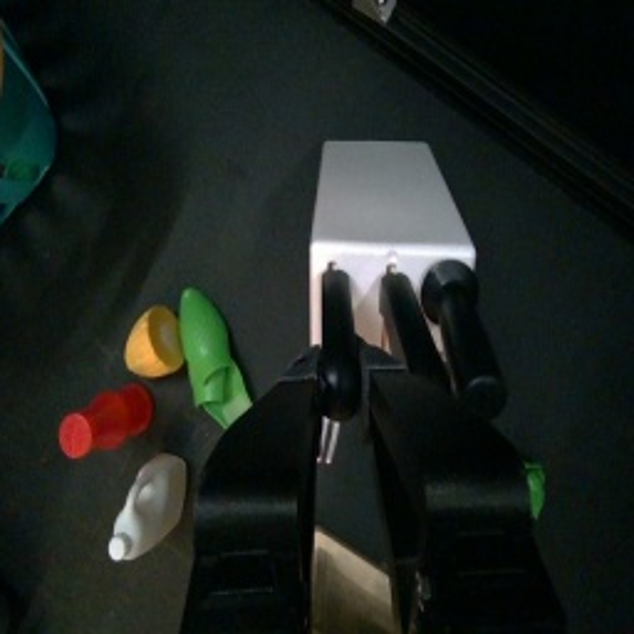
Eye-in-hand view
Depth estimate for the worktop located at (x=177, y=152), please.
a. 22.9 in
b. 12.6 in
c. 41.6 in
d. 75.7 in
b.
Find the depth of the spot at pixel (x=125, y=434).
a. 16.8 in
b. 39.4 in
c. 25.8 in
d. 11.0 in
d.
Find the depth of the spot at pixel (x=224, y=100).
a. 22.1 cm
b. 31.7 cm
b.
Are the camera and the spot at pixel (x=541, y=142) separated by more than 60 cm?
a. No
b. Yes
a.
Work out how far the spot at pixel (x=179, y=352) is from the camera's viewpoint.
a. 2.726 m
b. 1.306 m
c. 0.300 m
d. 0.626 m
c.
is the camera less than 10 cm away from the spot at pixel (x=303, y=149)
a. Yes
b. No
b.
